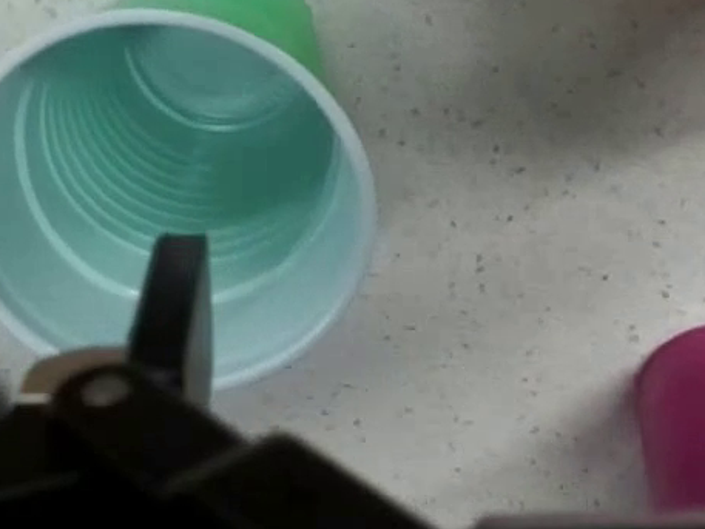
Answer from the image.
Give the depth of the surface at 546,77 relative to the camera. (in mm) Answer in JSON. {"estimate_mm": 343}
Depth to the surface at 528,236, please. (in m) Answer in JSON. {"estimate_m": 0.370}
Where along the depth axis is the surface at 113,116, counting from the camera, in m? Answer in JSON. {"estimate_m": 0.311}
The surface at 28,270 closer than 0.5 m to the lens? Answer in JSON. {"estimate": true}
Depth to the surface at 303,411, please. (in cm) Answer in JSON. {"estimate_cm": 40.4}
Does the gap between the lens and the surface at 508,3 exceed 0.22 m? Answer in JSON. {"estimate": true}
